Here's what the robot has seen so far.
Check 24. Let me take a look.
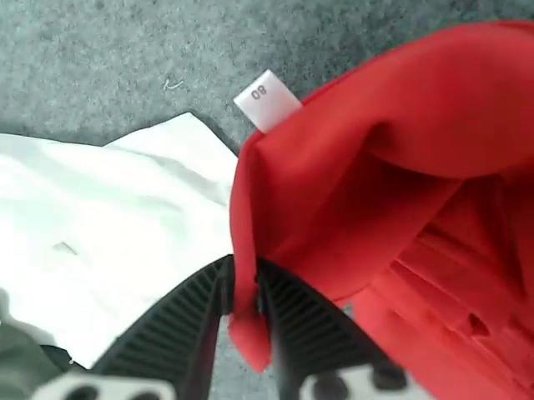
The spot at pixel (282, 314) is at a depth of one hundred two millimetres.
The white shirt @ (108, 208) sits one hundred eighty-four millimetres from the camera.
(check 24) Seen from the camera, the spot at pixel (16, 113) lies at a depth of two hundred thirteen millimetres.
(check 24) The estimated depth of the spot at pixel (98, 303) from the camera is two hundred millimetres.
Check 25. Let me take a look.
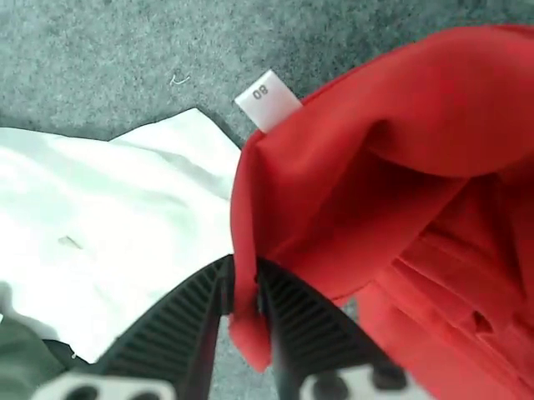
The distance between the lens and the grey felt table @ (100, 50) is one hundred ninety-six millimetres.
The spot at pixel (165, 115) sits one hundred ninety-two millimetres from the camera.
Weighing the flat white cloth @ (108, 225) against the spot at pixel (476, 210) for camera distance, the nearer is the spot at pixel (476, 210).
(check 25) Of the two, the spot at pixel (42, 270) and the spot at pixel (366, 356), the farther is the spot at pixel (42, 270).
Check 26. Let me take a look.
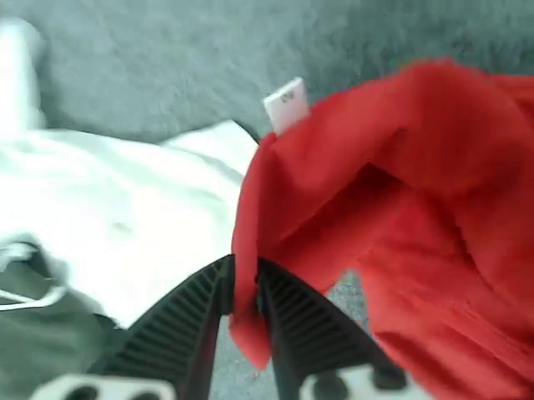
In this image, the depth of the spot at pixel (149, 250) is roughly two hundred thirty-four millimetres.
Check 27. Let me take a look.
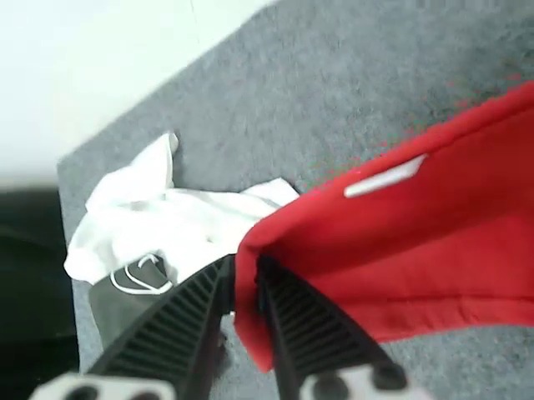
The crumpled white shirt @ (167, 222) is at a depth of four hundred eight millimetres.
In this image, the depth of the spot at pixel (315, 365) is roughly eighty-three millimetres.
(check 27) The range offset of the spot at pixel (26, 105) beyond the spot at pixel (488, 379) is one hundred ninety-nine millimetres.
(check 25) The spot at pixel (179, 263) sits one hundred eighty-seven millimetres from the camera.
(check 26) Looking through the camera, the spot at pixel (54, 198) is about two hundred thirty-nine millimetres away.
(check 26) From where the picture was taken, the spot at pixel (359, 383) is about seventy-four millimetres away.
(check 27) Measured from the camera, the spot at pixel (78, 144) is five hundred sixty-five millimetres away.
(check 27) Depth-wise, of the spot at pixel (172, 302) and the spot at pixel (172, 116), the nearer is the spot at pixel (172, 302).
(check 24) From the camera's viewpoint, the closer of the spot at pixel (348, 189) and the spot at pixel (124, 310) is the spot at pixel (348, 189).
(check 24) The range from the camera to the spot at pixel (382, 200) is one hundred fifty-five millimetres.
